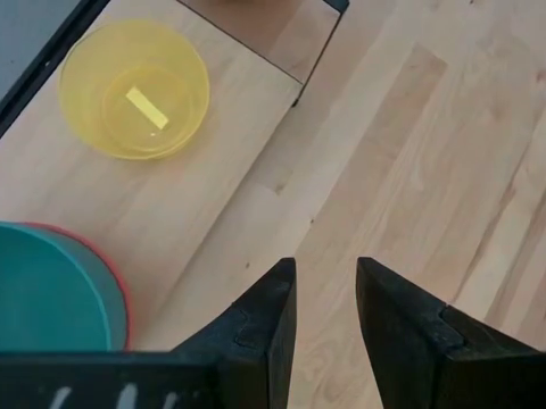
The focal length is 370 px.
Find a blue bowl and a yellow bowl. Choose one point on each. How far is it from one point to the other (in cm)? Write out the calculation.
Blue bowl: at (26, 297), depth ≈ 27.4 cm
Yellow bowl: at (135, 83), depth ≈ 33.8 cm
Difference across the image ≈ 19.0 cm
Depth difference = 33.8 − 27.4 = 6.4 cm
Distance = √(difference across the image² + depth difference²) = √(19.0² + 6.4²) = 20.0 cm
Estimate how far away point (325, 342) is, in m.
0.397
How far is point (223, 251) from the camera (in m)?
0.386
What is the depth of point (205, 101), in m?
0.323
